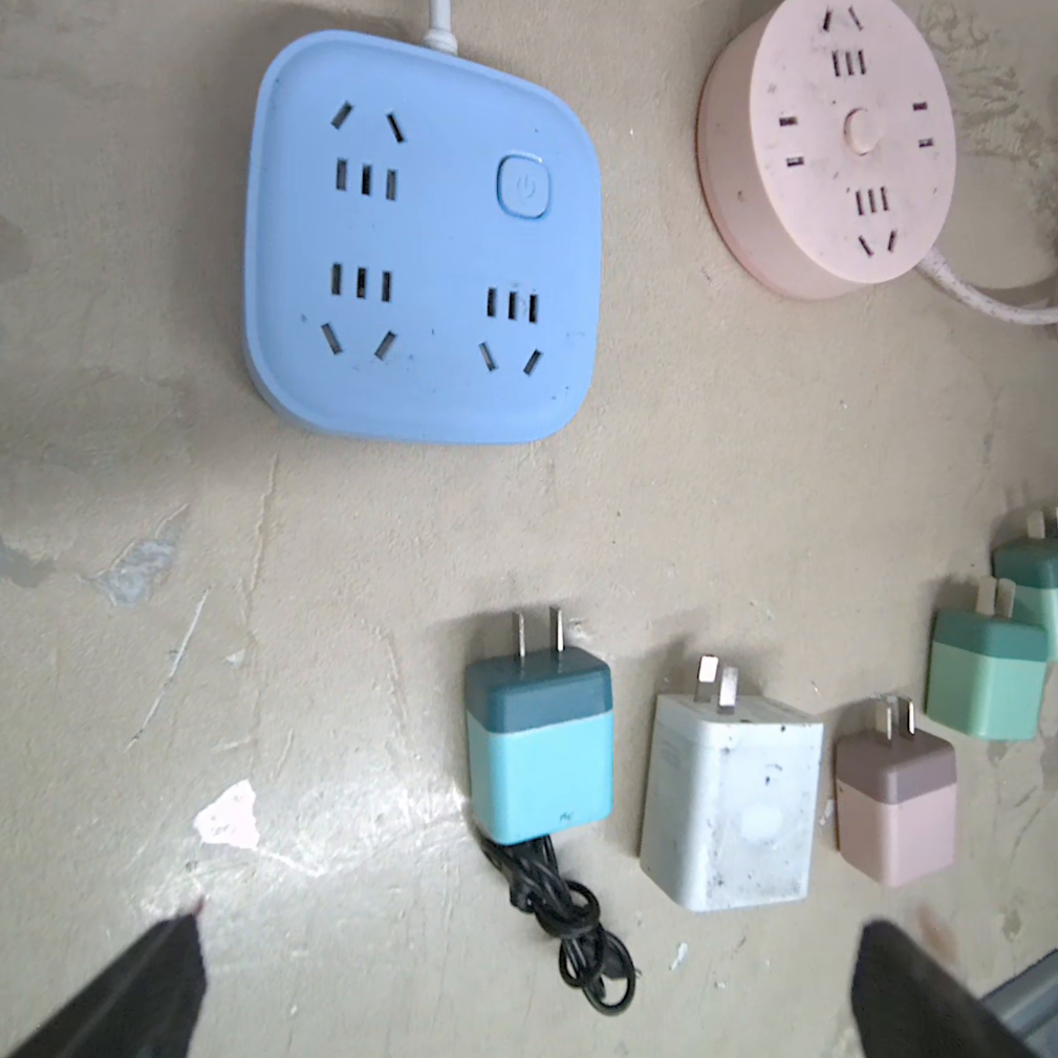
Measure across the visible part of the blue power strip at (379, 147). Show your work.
Actual size ≈ 8.6 cm
Endpoints: (250, 144), (594, 153)
Size in pixels = √((594 - 250)² + (153 - 144)²) = 344 px
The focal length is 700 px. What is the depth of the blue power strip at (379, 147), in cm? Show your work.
Distance = focal length · actual size / size in pixels = 700 · 8.6 / 344 = 17.5 cm
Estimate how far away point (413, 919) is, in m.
0.23
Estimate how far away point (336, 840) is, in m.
0.21
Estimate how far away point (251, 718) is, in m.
0.20
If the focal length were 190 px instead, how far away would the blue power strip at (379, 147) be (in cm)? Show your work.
Distance = focal length · actual size / size in pixels = 190 · 8.6 / 344 = 4.8 cm
